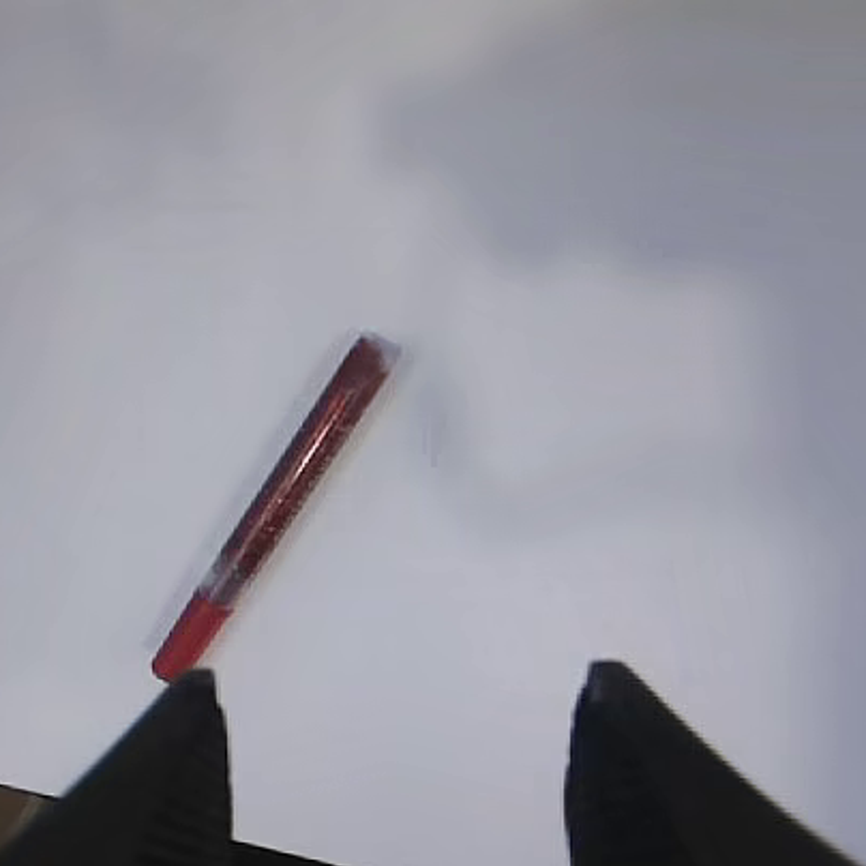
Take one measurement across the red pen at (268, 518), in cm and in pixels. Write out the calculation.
True size ≈ 13.1 cm
Edge pixels: (166, 680), (381, 342)
Apparent size = √((381 - 166)² + (680 - 342)²) = 401 px
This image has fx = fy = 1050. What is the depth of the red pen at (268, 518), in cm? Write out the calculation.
Distance = focal length × true size / apparent size = 1050 × 13.1 / 401 = 34.3 cm
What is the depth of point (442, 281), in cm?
31.9
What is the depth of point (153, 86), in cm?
33.1
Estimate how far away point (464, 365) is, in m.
0.322
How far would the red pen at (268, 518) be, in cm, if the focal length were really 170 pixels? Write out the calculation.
Distance = focal length × true size / apparent size = 170 × 13.1 / 401 = 5.6 cm
